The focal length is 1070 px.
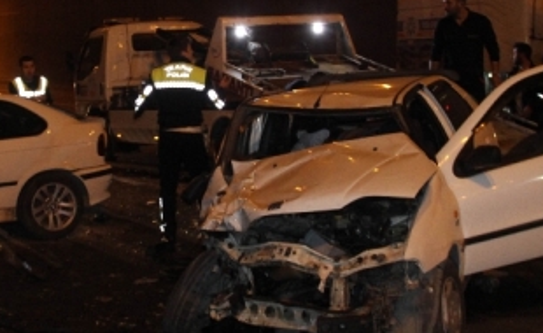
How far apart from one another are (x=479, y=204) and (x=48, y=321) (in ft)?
9.94

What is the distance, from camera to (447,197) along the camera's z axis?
648 cm

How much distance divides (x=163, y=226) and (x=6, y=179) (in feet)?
5.44

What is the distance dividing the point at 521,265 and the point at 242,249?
3573 millimetres

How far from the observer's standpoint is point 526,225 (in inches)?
281

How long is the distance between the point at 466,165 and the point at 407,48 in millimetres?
15636

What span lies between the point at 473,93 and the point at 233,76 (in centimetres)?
416

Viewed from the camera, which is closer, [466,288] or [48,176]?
[466,288]

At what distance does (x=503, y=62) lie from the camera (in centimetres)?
2080

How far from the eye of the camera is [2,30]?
5502 centimetres

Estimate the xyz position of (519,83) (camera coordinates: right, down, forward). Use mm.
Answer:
(1629, -554, 7290)

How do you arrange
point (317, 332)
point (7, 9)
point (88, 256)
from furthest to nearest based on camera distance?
point (7, 9) → point (88, 256) → point (317, 332)

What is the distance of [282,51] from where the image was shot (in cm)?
1536

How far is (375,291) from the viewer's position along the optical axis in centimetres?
592

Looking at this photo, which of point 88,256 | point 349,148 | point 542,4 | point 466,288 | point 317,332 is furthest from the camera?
point 542,4

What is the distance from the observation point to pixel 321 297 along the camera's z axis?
5968 millimetres

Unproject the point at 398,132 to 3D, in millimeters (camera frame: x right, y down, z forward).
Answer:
(796, -218, 6892)

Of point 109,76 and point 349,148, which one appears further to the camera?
point 109,76

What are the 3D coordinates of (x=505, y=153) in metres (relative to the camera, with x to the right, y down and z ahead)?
(1.58, -0.09, 7.49)

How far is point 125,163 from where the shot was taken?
1642 cm

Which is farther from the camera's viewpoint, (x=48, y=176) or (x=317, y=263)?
(x=48, y=176)

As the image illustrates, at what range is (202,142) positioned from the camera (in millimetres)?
9284

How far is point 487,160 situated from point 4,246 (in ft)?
16.8
